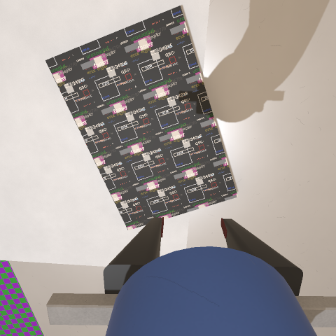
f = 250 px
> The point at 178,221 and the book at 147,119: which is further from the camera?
point at 178,221
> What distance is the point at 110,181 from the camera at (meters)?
0.343
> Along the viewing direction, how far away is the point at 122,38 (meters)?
0.283
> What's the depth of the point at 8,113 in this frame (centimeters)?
33.3
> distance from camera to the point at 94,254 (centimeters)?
40.1
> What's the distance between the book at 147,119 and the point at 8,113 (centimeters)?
17.8
